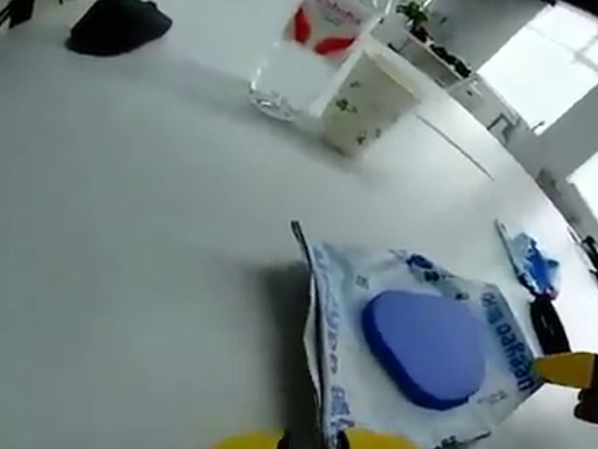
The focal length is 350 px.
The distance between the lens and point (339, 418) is 0.124 meters.
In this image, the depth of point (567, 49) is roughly 2.711 meters.
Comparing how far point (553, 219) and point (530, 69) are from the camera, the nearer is point (553, 219).
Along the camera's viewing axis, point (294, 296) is 0.167 meters out.
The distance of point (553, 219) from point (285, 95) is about 1.130 meters.
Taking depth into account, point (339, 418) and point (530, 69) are 4.584 meters apart.
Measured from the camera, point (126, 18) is 0.216 meters away.
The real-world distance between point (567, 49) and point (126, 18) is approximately 4.513 meters.
